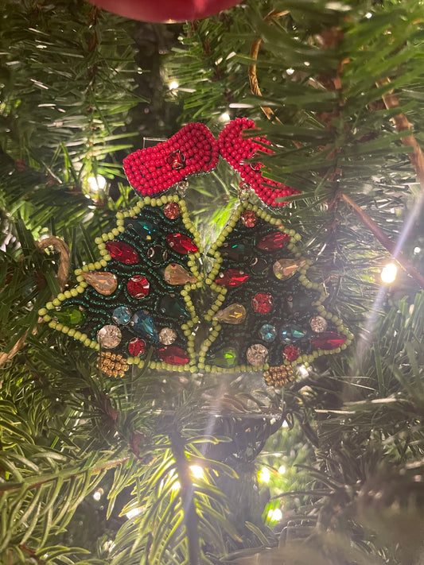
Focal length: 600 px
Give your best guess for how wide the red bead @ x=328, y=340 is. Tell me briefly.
Close to 6 millimetres.
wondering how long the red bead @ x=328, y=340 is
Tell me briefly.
Somewhere around 11 millimetres.
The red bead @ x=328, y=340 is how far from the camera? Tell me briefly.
The red bead @ x=328, y=340 sits about 201 millimetres away.
